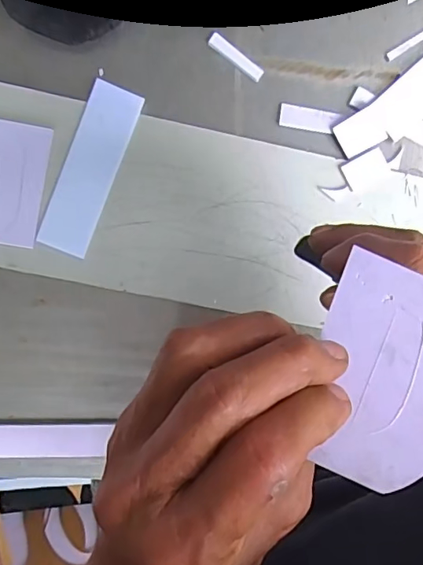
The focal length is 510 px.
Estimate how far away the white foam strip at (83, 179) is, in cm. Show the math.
Opposite edges: (121, 87), (59, 251)
True size ≈ 13.6 cm
Size in pixels = √((121 − 59)² + (251 − 87)²) = 175 px
Distance from the camera = focal length × true size ÷ size in pixels = 510 × 13.6 ÷ 175 = 39.6 cm
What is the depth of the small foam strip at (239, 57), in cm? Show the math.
Opposite edges: (210, 36), (261, 77)
True size ≈ 5.2 cm
Size in pixels = √((261 − 210)² + (77 − 36)²) = 65 px
Distance from the camera = focal length × true size ÷ size in pixels = 510 × 5.2 ÷ 65 = 40.8 cm
